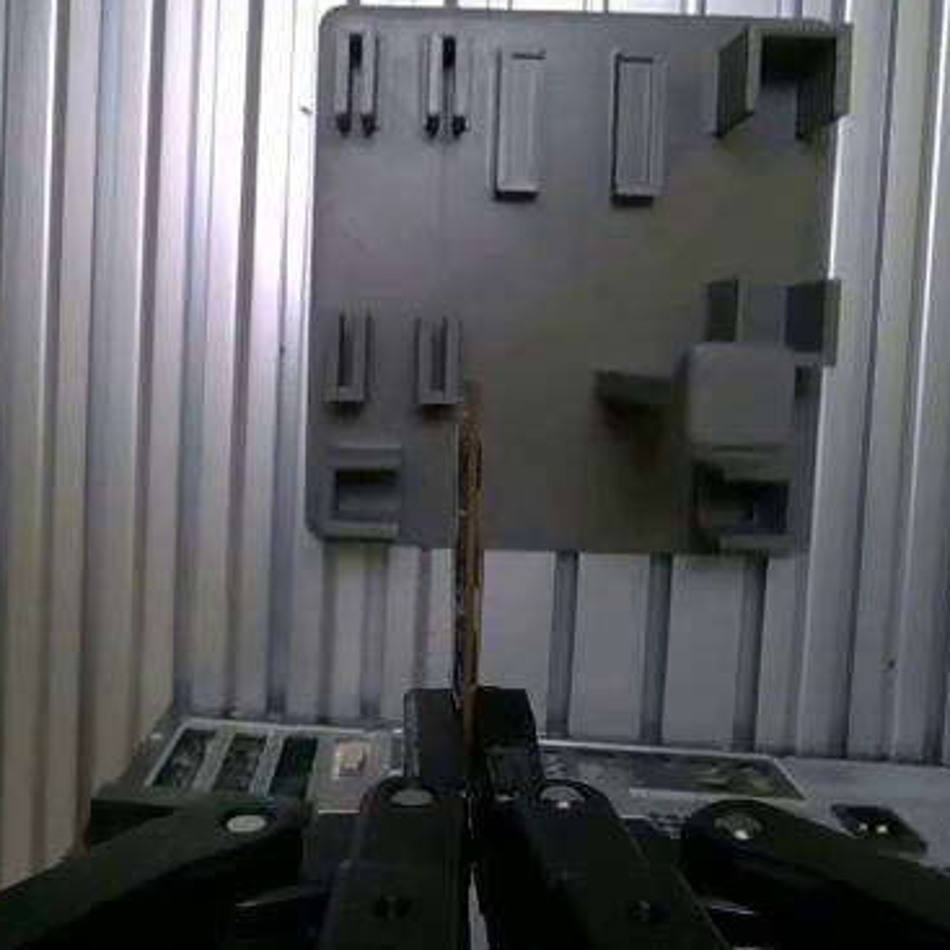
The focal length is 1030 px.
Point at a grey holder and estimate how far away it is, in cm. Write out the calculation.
Position in the image: (573, 208)
Edge pixels: (566, 550), (584, 17)
Size in the image = √((584 − 566)² + (550 − 17)²) = 533 px
Real size ≈ 21.5 cm
Depth = focal length × real size / size in the image = 1030 × 21.5 / 533 = 41.5 cm
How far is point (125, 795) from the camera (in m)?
0.302
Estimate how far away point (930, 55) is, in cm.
41.4
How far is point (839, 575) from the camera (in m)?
0.424
